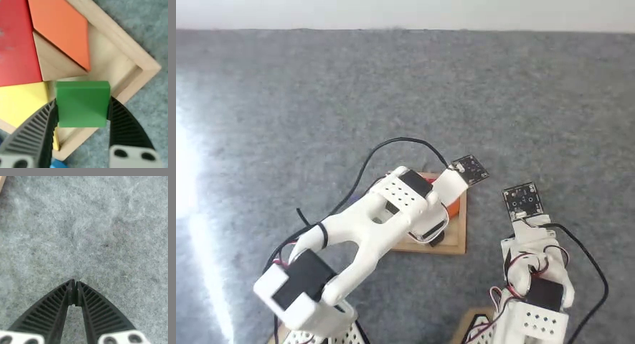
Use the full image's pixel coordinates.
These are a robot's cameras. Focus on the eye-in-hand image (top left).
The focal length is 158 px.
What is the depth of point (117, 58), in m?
0.119
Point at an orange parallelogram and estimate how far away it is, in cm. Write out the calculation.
Pixel: (62, 28)
Opposite edges: (52, 43), (77, 11)
Size in the image = √((77 − 52)² + (43 − 11)²) = 41 px
Physical size ≈ 2.6 cm
Distance = focal length × physical size ÷ size in the image = 158 × 2.6 ÷ 41 = 10.0 cm
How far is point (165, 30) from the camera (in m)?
0.113
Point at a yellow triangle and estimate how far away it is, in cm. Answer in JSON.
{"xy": [11, 103], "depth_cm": 12.6}
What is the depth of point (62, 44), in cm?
10.7
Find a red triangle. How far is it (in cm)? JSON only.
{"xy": [4, 48], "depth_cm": 10.9}
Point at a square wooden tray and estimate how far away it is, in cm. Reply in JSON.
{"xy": [130, 52], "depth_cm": 11.5}
